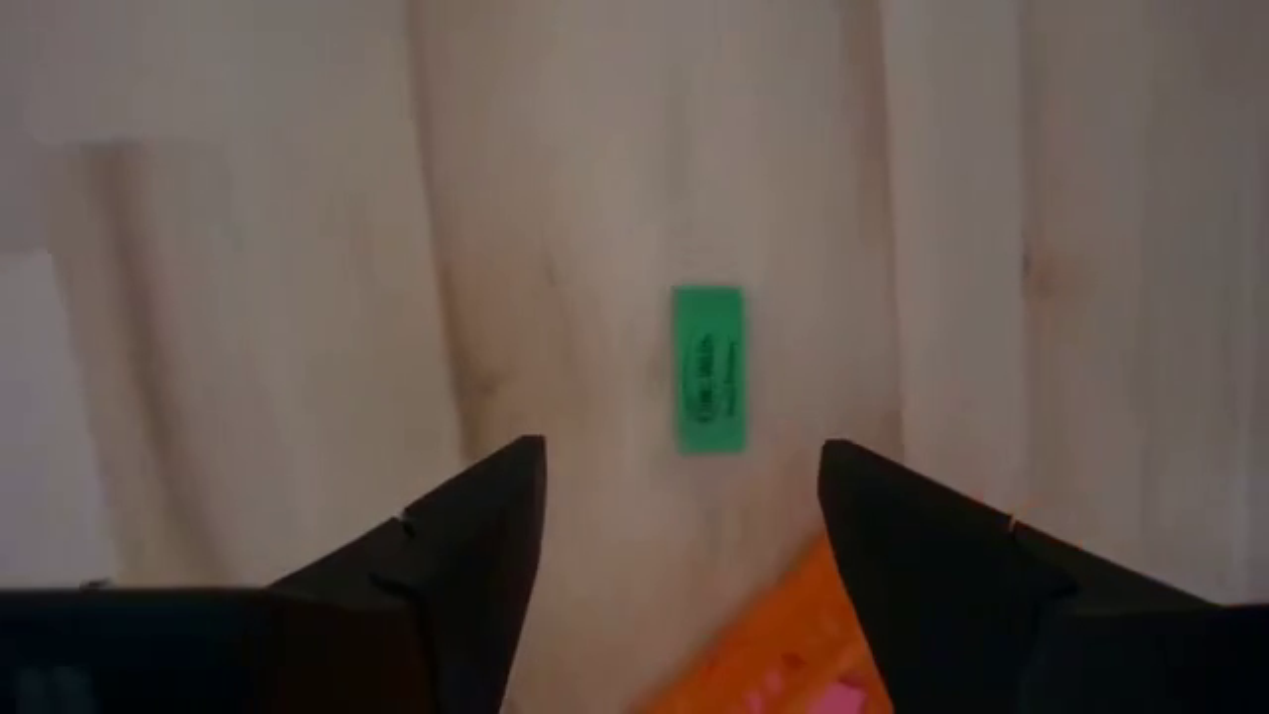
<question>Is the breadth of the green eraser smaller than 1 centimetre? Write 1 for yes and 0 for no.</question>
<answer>0</answer>
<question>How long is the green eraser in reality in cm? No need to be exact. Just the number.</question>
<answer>5</answer>
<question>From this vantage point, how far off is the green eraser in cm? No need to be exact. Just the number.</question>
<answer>20</answer>
